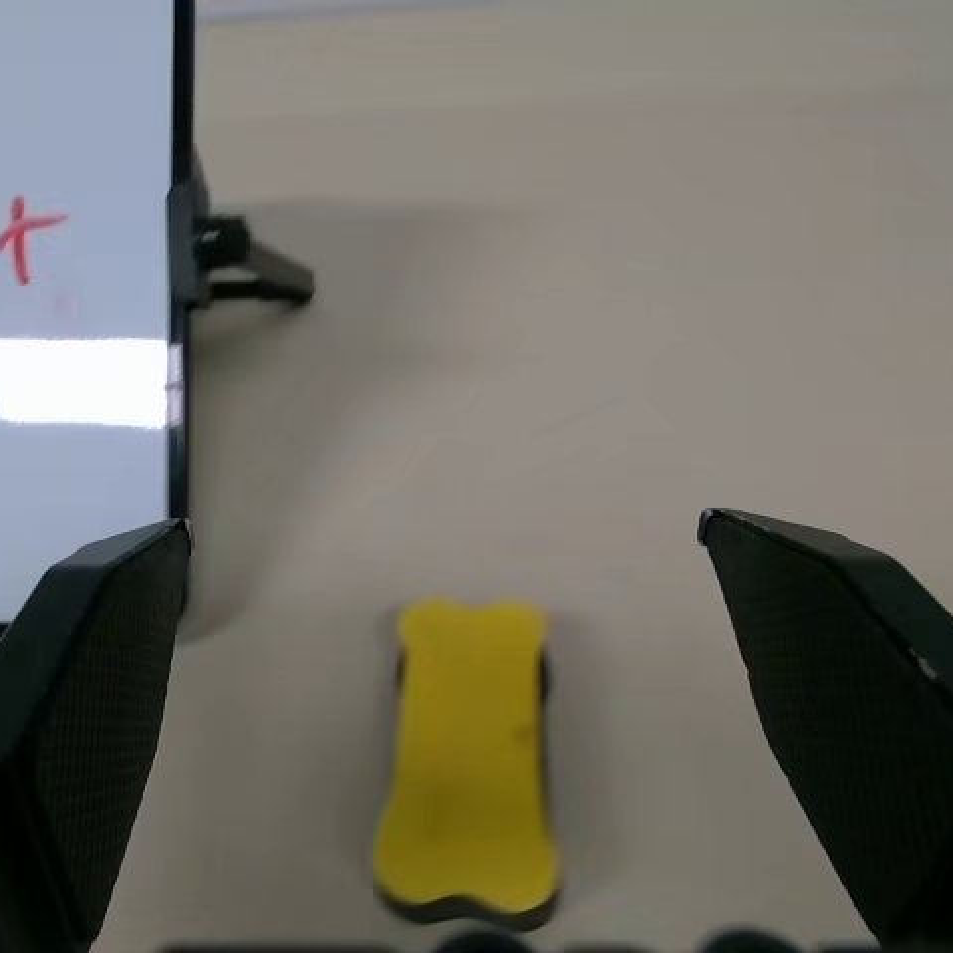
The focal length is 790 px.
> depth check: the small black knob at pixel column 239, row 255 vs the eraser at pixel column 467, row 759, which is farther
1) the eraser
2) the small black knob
2
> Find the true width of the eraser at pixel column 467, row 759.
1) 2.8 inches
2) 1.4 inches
2
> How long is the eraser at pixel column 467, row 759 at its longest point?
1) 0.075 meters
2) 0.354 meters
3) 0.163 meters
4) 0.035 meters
1
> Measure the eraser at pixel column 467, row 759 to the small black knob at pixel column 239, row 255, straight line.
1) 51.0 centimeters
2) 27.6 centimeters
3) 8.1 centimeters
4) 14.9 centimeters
4
